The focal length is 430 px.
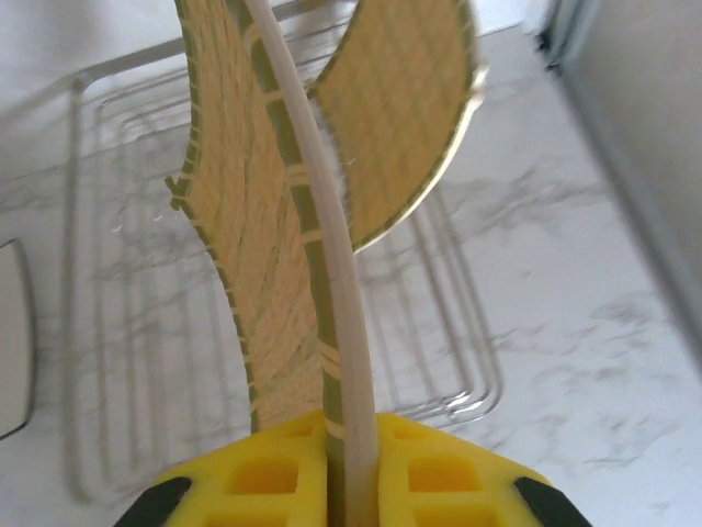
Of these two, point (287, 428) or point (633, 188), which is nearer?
point (287, 428)

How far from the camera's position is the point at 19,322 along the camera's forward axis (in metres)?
0.479

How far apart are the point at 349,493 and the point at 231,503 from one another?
0.019 metres

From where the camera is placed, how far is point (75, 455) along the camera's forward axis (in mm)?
421

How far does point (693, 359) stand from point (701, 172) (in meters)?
0.161

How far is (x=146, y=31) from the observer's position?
1.353ft

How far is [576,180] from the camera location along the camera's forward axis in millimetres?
431

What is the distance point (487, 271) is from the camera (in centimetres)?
41.5

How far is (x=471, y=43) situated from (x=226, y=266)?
0.195 meters

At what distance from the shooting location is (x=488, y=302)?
0.406 metres

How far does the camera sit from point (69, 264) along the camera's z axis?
0.494 meters

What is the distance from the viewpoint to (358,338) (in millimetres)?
71

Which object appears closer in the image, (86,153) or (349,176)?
(349,176)

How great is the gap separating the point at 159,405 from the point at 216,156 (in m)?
0.306

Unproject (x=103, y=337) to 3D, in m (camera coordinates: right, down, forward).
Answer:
(-0.263, 0.075, 0.457)

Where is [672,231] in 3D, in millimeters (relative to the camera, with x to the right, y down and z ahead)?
(310, -35, 411)

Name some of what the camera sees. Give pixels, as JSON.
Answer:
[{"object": "yellow woven plate", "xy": [252, 253]}]

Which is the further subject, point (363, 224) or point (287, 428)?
point (363, 224)
